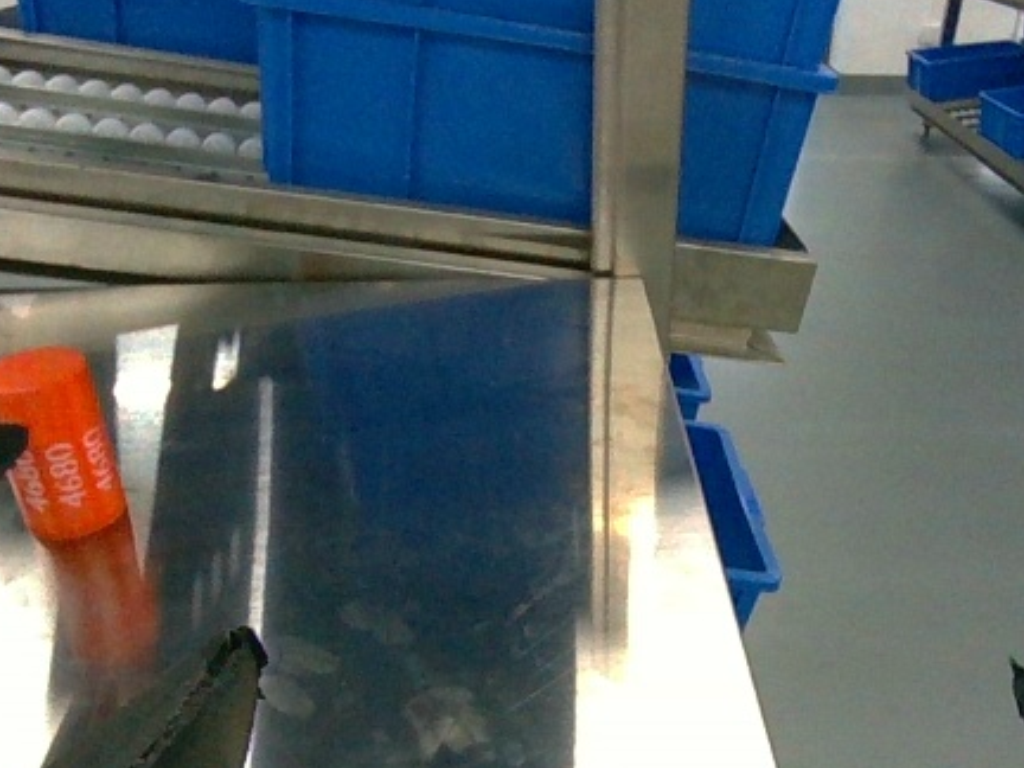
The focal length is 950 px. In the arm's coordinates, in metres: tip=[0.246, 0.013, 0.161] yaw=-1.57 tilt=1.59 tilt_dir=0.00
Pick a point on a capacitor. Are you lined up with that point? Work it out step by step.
Capacitor: pixel (62, 449)
Where the gripper would land, going straight down: below the image
Offset right in the image ≈ -0.239 m
Offset up in the image ≈ 0.302 m
Image right, in the arm's axes = (cos(yaw), sin(yaw)) = (cos(-1.57), sin(-1.57)) = (0.001, -1.000)
Image up, in the arm's axes = (-sin(yaw), cos(yaw)) = (1.000, 0.001)
Move = offset right × image right + offset up × image up = -0.239 × (0.001, -1.000) + 0.302 × (1.000, 0.001) = (0.302, 0.239) m
Goal = tip + move = (0.246, 0.013) + (0.302, 0.239) = (0.548, 0.252) m
Length of the move = √(0.302² + 0.239²) = 0.385 m
Lined up (within 0.02 m)? 0.385 ≥ 0.02, so no
